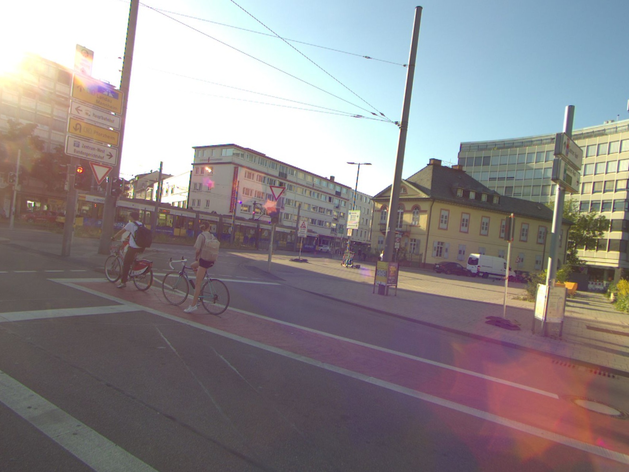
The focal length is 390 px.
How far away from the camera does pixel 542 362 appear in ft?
25.2

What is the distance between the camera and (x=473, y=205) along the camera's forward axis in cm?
5310

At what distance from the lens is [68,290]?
25.3ft

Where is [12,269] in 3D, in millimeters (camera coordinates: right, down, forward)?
(-7496, 789, 9310)

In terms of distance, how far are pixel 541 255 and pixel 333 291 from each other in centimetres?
5494

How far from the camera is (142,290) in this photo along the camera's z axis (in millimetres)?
8791

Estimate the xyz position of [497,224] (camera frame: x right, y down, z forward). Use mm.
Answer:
(25596, -1600, 55479)

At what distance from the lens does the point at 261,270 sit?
19.9 meters

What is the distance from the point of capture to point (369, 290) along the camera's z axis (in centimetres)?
1654

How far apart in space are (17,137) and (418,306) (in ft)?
152

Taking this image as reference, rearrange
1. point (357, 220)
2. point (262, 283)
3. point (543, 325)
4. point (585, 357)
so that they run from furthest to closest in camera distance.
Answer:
point (357, 220)
point (262, 283)
point (543, 325)
point (585, 357)

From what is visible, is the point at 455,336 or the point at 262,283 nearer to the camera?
the point at 455,336

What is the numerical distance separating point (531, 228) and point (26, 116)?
69.0 metres

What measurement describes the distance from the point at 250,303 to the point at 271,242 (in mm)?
41465

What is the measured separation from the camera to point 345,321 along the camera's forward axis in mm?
8959

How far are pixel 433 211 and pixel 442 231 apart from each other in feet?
9.75

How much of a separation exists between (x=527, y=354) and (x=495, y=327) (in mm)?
2374

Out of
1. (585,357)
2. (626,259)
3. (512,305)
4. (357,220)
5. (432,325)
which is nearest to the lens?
(585,357)

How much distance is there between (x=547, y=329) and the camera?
33.2 ft

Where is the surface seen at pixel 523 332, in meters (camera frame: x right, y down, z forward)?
(5.49, 2.46, 10.39)

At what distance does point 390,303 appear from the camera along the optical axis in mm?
12936

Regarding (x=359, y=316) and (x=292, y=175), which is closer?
(x=359, y=316)

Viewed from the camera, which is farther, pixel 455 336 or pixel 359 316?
pixel 359 316
